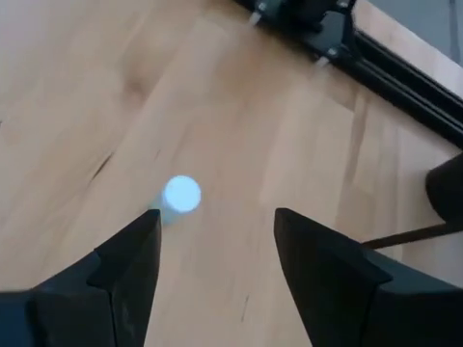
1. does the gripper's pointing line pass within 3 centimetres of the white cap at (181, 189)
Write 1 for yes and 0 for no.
0
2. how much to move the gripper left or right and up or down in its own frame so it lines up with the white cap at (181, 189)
2.0 centimetres left; 3.6 centimetres down
